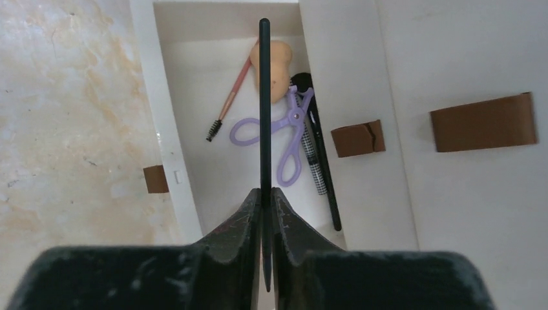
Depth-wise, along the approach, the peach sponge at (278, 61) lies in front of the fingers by 14.7 cm.
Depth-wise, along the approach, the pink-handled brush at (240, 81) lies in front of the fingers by 14.9 cm.
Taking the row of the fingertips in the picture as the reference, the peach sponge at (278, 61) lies above it.
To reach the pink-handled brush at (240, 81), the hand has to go left.
